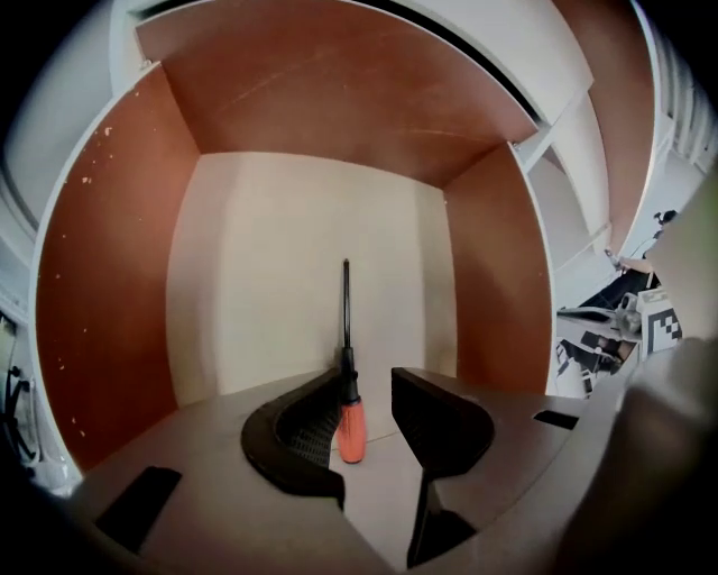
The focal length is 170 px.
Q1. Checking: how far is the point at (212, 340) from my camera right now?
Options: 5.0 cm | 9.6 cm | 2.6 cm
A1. 9.6 cm

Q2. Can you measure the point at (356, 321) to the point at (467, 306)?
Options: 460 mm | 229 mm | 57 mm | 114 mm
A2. 114 mm

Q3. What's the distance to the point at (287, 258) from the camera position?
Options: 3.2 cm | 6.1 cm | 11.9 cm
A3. 11.9 cm

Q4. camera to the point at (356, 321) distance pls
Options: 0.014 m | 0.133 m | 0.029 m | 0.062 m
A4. 0.133 m

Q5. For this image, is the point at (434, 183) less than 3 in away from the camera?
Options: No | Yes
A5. No

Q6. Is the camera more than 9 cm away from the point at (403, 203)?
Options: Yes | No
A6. Yes

